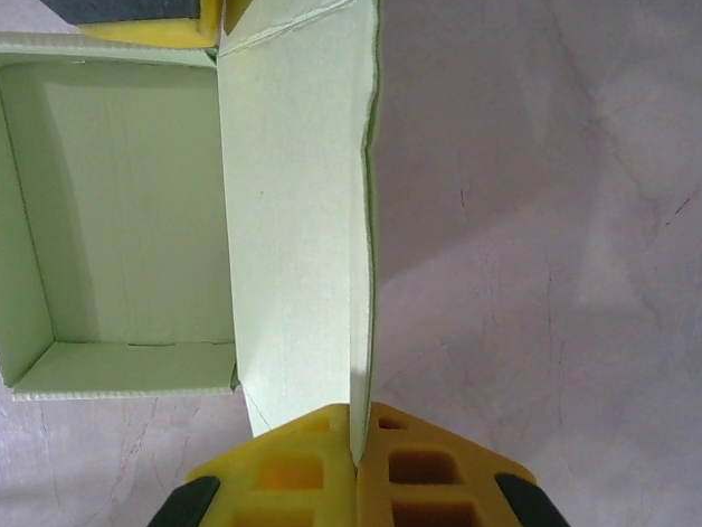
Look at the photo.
From where the picture was taken, point (x=676, y=64) is about 209 mm away.
The z-distance from the camera to point (x=552, y=99) is 212 mm.
Measured from the camera, point (x=481, y=420) sits behind point (x=335, y=34) by 172 mm.
The depth of point (x=60, y=232) is 216 mm.
The camera is separated from point (x=411, y=175) by 221 mm.
The image puts point (x=54, y=76) at a depth of 196 mm.
